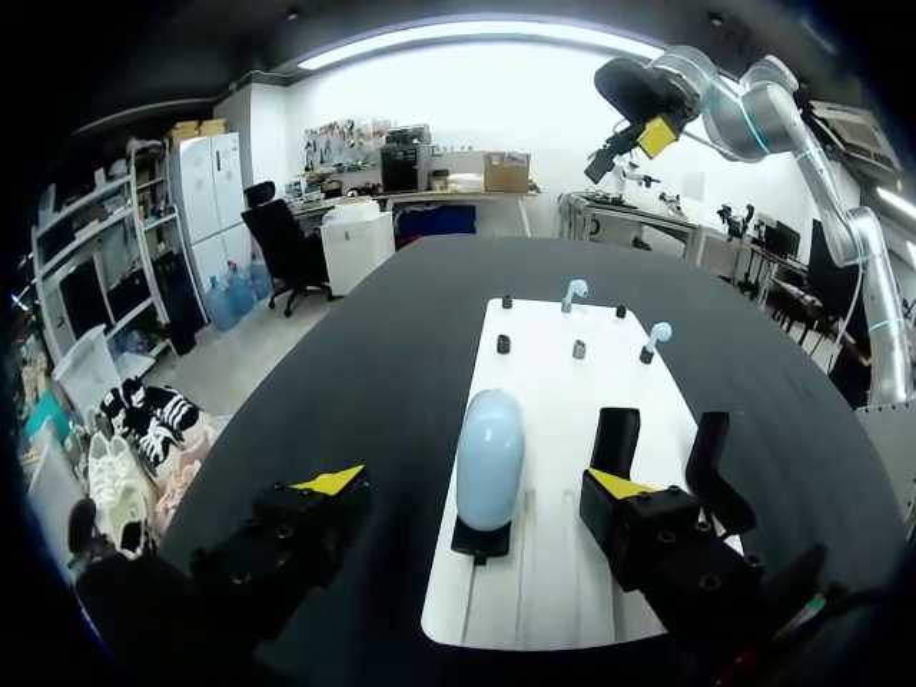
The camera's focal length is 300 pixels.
A gripper closing on the case needs an opening of about 2.3 centimeters.
